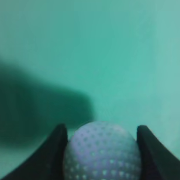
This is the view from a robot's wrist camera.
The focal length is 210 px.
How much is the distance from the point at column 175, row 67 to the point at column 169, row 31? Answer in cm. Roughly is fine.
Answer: Estimated: 3 cm.
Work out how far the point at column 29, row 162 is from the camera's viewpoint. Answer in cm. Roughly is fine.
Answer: Looks like 8 cm.
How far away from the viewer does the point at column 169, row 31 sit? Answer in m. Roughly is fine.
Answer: Its depth is about 0.17 m.
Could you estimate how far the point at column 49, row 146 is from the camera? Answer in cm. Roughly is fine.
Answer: 9 cm from the camera.
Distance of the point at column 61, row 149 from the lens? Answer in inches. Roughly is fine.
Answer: I'd estimate 4 in.
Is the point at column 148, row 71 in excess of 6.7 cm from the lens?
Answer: Yes.
